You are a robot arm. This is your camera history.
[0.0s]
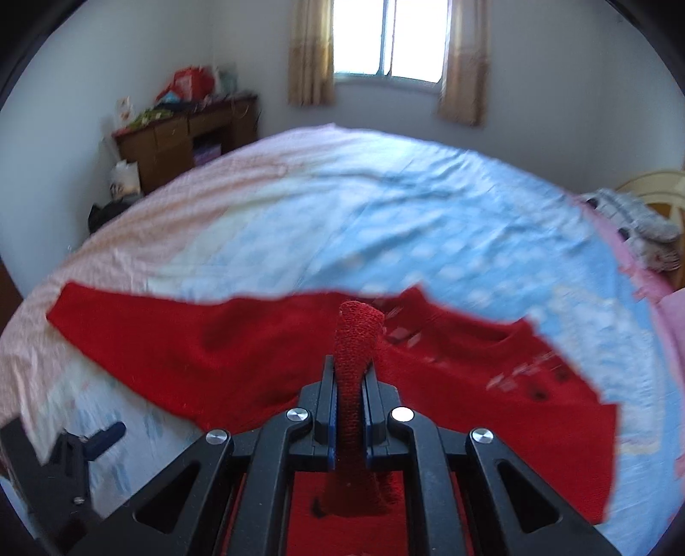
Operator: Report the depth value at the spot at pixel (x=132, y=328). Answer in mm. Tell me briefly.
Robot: The depth of the spot at pixel (x=132, y=328) is 237 mm.
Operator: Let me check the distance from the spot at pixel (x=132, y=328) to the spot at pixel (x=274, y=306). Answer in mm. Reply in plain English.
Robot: Straight-line distance, the spot at pixel (x=132, y=328) to the spot at pixel (x=274, y=306): 187 mm.
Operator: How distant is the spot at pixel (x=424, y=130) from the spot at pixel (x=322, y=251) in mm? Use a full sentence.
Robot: A string stretched from the spot at pixel (x=322, y=251) to the spot at pixel (x=424, y=130) would measure 1810 mm.
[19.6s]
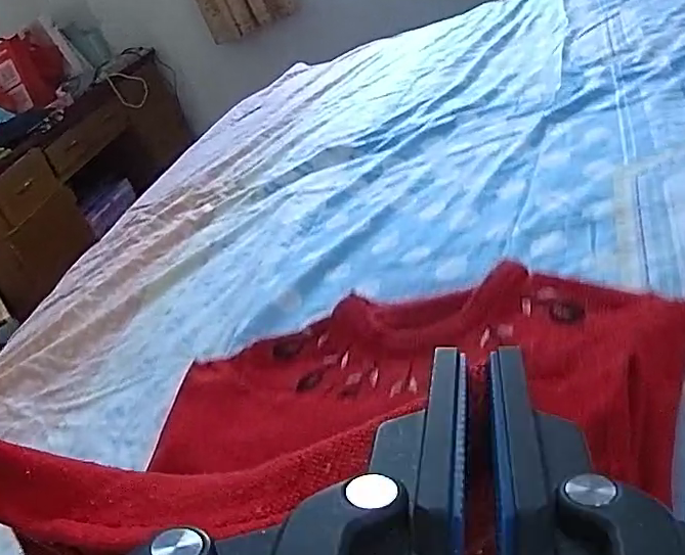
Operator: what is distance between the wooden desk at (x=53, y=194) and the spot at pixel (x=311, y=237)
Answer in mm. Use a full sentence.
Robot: Going straight from the wooden desk at (x=53, y=194) to the spot at pixel (x=311, y=237) covers 1668 mm.
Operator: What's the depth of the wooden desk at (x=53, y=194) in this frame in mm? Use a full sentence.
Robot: The wooden desk at (x=53, y=194) appears at a camera distance of 2039 mm.
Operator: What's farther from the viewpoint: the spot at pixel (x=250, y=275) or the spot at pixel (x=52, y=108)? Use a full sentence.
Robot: Given the spot at pixel (x=250, y=275) and the spot at pixel (x=52, y=108), the farther one from the lens is the spot at pixel (x=52, y=108).
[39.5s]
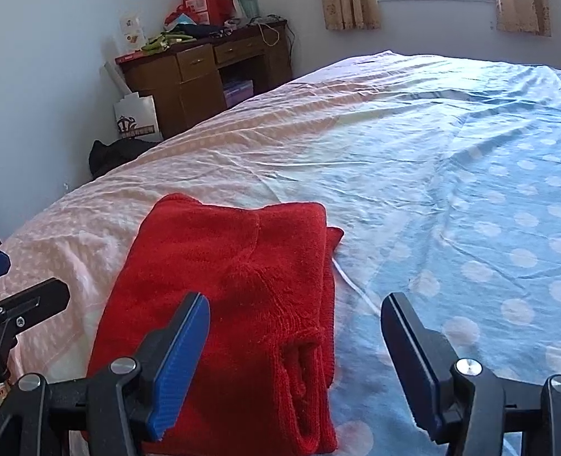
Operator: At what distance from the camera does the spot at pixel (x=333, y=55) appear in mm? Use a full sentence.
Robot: The distance between the camera and the spot at pixel (x=333, y=55) comes out to 2218 mm.
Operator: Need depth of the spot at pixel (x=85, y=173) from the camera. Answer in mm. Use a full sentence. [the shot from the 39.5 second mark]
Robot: The spot at pixel (x=85, y=173) lies at roughly 1848 mm from the camera.
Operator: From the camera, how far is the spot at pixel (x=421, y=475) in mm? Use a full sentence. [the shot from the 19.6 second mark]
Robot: The distance from the camera to the spot at pixel (x=421, y=475) is 88 mm.
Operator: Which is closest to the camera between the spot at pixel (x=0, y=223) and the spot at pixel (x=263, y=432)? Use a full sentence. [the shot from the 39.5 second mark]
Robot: Weighing the spot at pixel (x=0, y=223) against the spot at pixel (x=263, y=432) for camera distance, the nearer is the spot at pixel (x=263, y=432).
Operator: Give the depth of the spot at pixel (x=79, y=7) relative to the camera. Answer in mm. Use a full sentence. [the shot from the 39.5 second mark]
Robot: Measured from the camera, the spot at pixel (x=79, y=7) is 1465 mm away.
